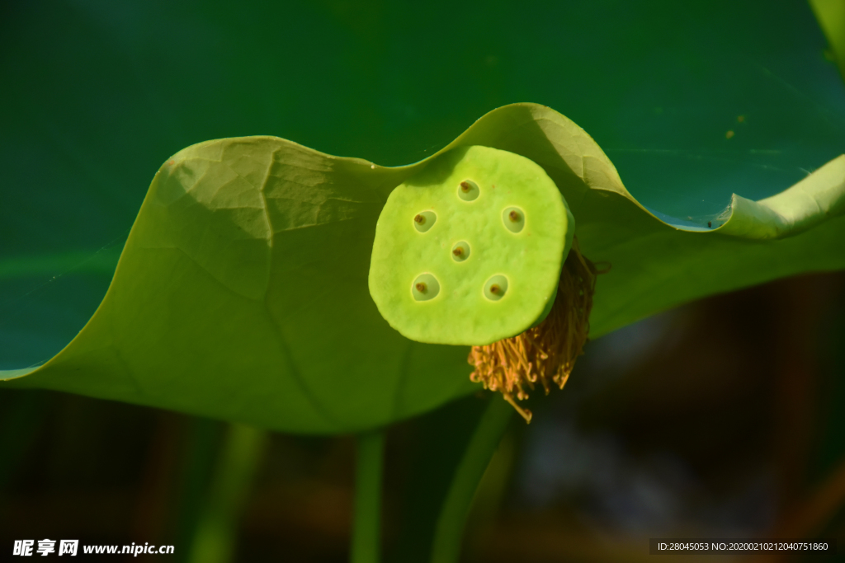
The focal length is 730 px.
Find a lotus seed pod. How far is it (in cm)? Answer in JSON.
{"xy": [470, 249], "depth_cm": 13.1}
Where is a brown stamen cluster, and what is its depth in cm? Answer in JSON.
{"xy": [542, 340], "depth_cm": 15.9}
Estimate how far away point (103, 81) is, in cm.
19.1
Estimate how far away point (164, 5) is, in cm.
19.0
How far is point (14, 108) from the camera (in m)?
0.186
